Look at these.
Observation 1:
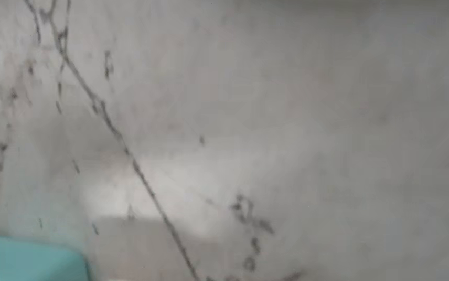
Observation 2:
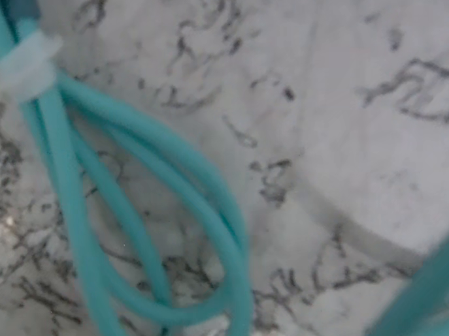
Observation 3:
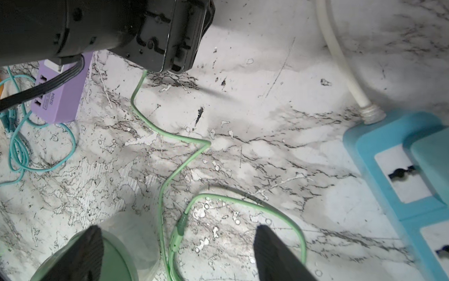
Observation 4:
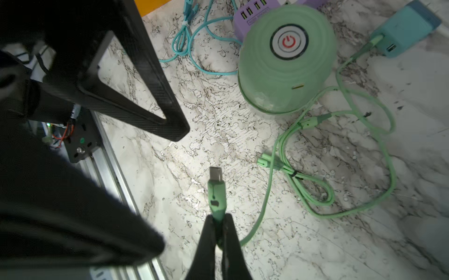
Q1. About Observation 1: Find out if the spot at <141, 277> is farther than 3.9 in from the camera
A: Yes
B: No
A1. B: No

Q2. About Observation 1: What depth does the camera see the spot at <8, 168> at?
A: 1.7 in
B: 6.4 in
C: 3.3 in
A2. C: 3.3 in

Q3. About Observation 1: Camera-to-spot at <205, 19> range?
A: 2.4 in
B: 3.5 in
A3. A: 2.4 in

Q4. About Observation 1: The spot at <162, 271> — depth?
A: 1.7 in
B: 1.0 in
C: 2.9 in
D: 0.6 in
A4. C: 2.9 in

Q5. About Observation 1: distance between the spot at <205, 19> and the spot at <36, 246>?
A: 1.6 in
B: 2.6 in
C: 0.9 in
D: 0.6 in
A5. B: 2.6 in

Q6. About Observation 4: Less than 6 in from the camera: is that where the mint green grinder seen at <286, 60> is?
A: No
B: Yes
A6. B: Yes

